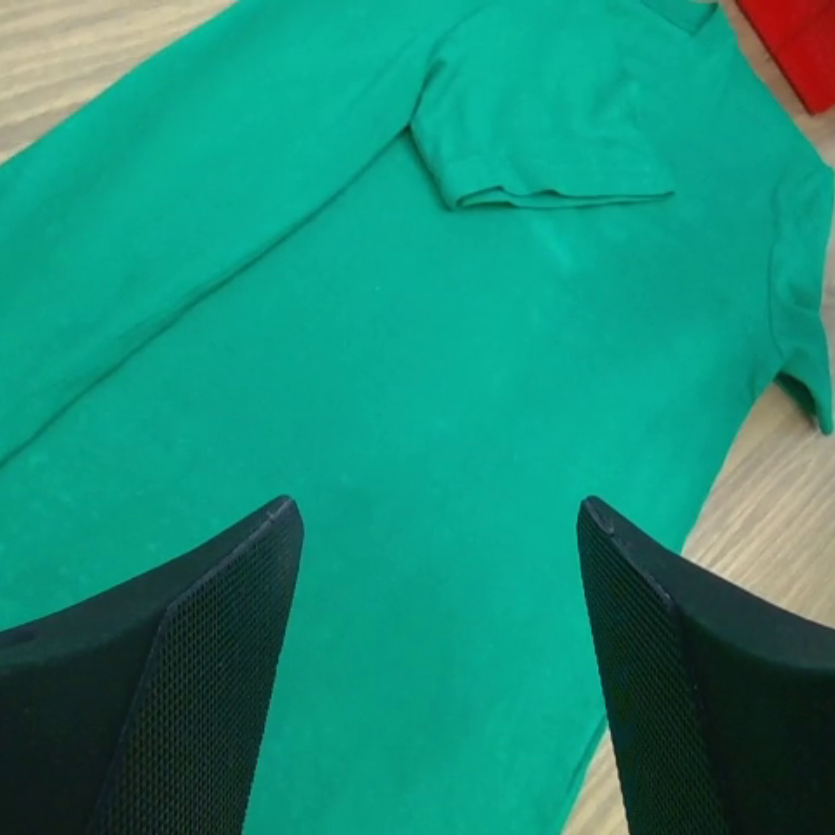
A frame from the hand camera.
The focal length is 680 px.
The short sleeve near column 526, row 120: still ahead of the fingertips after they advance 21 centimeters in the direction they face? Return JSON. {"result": true}
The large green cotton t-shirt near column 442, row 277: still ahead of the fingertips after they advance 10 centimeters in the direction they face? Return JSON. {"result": true}
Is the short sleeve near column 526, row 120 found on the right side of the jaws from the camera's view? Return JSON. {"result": true}
